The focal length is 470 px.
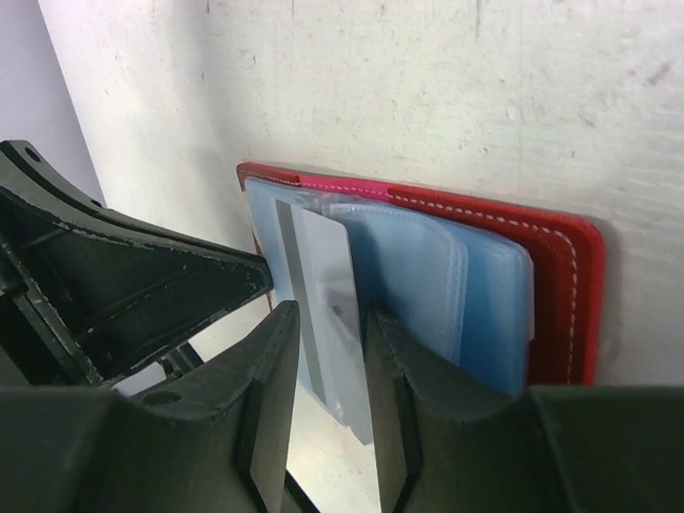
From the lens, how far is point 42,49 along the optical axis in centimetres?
57.1

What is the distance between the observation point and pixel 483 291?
103 millimetres

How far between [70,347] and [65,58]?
449mm

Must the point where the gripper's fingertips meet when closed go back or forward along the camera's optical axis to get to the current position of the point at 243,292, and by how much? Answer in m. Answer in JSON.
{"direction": "forward", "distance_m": 0.053}

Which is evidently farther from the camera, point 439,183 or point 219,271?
point 219,271

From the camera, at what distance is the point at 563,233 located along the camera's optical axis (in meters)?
0.088

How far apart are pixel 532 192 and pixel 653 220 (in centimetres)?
2.3

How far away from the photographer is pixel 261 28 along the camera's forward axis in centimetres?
15.7

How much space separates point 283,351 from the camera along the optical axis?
0.366 ft

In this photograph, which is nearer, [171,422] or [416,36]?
[171,422]

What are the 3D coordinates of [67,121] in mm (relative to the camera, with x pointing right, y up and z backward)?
(-365, 180, -611)

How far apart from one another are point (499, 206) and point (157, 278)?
14.1cm

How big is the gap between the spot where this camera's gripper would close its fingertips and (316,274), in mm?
18

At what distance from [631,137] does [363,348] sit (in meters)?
0.099

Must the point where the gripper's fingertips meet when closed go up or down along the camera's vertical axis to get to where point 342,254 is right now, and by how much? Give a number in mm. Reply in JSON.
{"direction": "up", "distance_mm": 18}

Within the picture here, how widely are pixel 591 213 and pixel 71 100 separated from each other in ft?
2.246

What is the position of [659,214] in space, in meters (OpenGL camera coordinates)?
(0.053, 0.007, -0.076)

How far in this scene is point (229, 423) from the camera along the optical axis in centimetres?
6.2

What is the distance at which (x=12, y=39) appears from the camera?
0.553 meters

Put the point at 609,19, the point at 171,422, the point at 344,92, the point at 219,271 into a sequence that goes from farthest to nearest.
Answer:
the point at 219,271
the point at 344,92
the point at 609,19
the point at 171,422

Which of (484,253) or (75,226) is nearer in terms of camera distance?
(484,253)

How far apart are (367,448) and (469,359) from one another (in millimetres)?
108

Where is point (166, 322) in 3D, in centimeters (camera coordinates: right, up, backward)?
(-7.4, -2.8, -19.4)

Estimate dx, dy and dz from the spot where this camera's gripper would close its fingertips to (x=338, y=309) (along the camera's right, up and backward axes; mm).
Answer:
(2, 0, -6)

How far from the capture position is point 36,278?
0.168 meters

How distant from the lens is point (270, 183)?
0.181m

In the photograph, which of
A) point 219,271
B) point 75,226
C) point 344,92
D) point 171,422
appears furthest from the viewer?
point 219,271
